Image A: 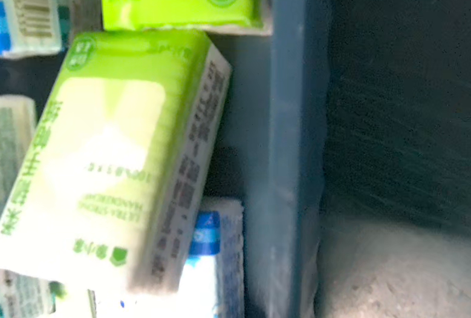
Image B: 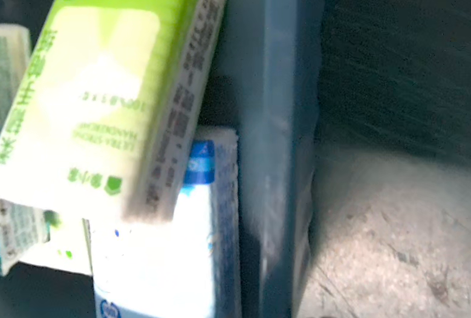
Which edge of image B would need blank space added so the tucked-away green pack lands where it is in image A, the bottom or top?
top

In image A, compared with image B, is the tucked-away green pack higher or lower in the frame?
lower

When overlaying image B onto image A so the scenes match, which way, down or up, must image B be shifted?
down

